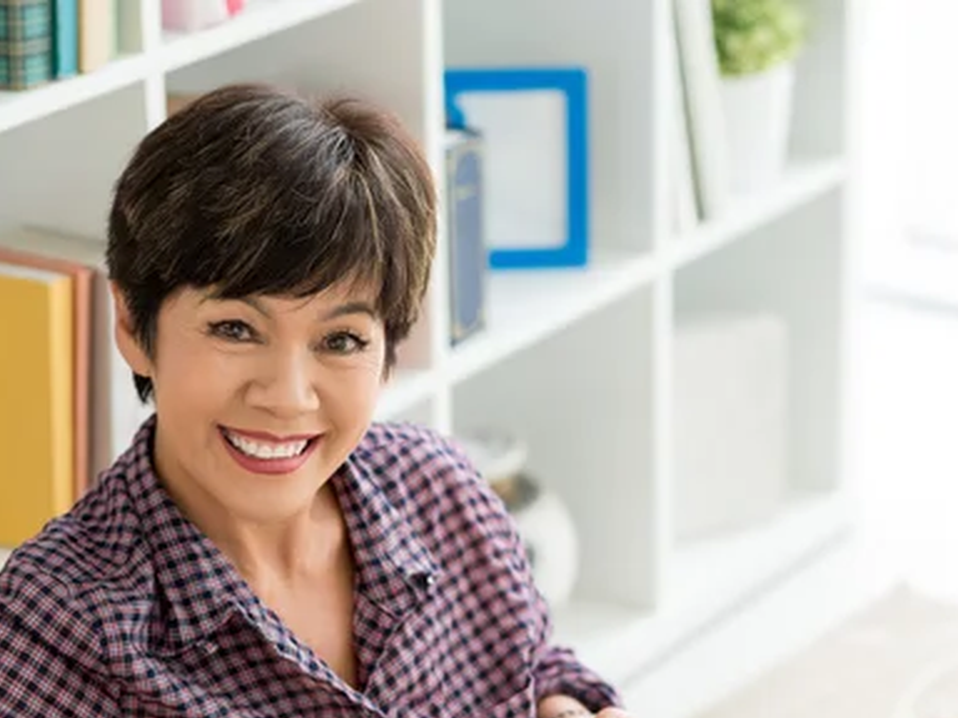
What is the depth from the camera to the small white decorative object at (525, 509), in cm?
489.2
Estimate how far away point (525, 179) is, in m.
4.819
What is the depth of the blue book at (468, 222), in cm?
445.7
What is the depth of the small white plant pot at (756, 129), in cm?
522.1
